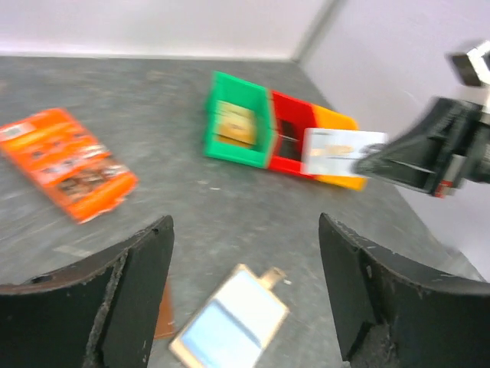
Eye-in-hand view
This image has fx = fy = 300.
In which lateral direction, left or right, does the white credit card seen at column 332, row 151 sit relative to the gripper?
right
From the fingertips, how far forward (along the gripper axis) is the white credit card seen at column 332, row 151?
approximately 18 cm
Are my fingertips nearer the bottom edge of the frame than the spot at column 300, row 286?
no
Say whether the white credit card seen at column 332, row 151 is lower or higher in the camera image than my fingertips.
higher
